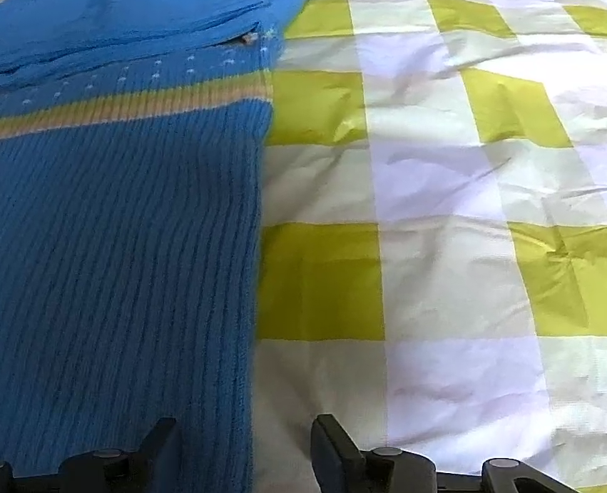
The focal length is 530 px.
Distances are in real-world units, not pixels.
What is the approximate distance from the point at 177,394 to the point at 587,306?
158 millimetres

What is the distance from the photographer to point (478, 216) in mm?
221

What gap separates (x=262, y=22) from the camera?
0.31 meters

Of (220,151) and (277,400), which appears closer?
(277,400)

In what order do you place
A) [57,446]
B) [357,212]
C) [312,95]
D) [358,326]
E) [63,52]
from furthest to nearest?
[63,52], [312,95], [357,212], [358,326], [57,446]

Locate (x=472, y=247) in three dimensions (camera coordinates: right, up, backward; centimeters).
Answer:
(6.9, 0.0, -21.0)

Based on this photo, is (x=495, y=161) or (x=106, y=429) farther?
(x=495, y=161)

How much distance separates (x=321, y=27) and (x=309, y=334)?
0.23 m

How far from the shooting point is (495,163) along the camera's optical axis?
0.24 meters

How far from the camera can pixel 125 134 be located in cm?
27.1

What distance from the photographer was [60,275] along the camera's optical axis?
0.671 feet

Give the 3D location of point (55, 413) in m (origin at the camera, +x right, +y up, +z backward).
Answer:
(-0.086, -0.057, -0.165)

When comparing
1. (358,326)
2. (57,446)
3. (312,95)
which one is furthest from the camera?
(312,95)

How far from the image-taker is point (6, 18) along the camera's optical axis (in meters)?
0.37

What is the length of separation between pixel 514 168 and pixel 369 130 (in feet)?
0.25

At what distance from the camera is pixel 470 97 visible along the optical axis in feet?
0.91

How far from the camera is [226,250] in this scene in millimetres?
203

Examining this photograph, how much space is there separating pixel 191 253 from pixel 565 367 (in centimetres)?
14.8

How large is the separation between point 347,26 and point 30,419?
0.992 ft

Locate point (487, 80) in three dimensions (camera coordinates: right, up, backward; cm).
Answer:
(10.8, 9.8, -28.8)

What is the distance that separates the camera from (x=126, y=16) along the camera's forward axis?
0.32 metres

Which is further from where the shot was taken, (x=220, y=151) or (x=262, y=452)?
(x=220, y=151)

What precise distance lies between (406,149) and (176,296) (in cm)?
13.2
